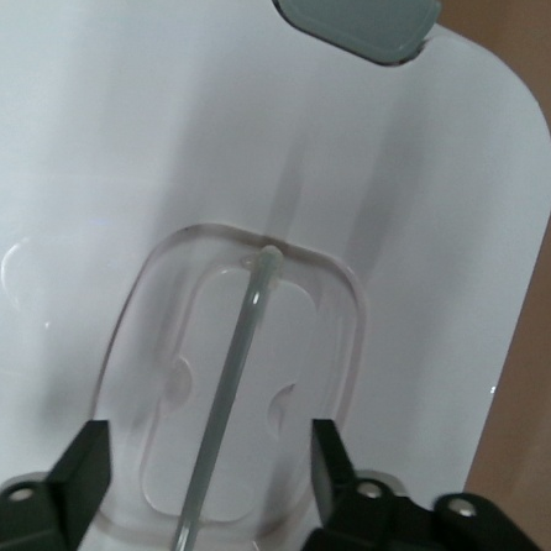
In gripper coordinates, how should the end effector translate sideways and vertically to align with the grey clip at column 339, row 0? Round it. right 2 inches, up 7 inches
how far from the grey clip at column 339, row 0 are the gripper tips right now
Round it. 7 inches
